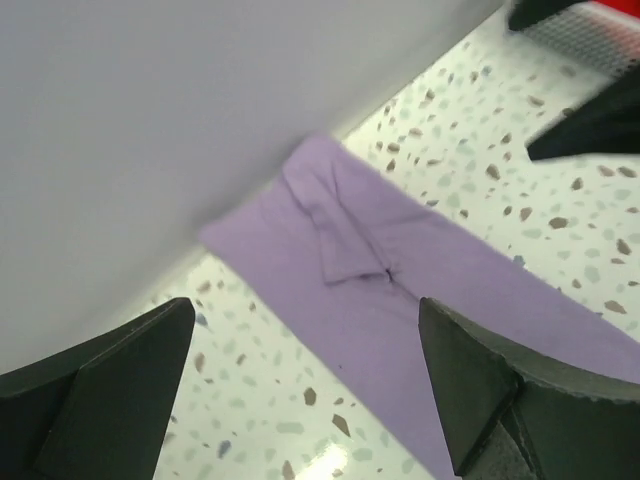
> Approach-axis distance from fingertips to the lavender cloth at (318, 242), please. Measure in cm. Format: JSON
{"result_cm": 25.8}
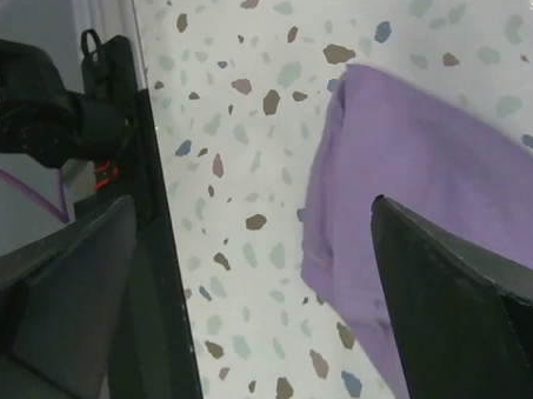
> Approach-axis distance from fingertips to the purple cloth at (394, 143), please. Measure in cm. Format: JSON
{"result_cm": 12.8}
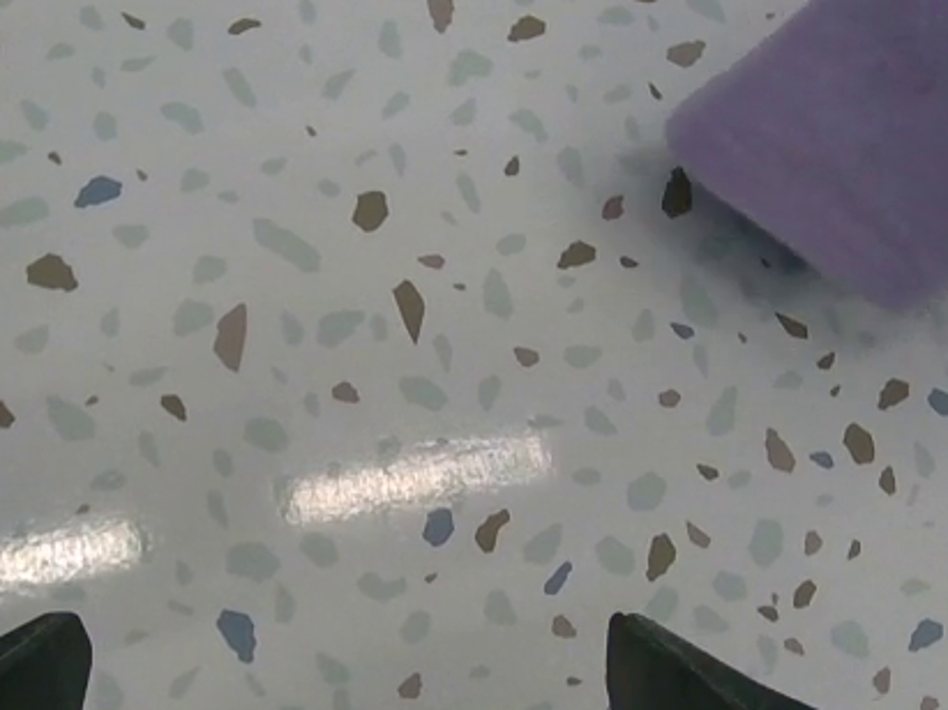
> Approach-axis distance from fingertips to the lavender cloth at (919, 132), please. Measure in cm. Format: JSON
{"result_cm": 22.2}
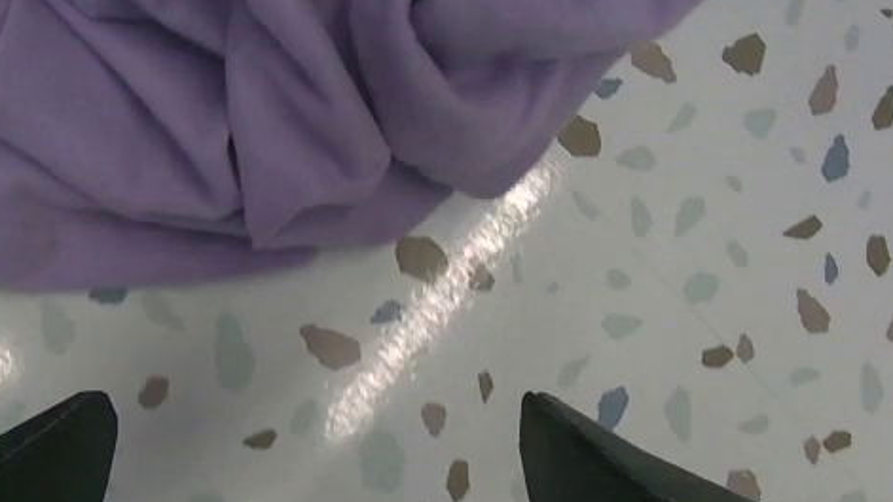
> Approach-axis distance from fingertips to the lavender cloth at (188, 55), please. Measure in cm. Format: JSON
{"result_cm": 8.6}
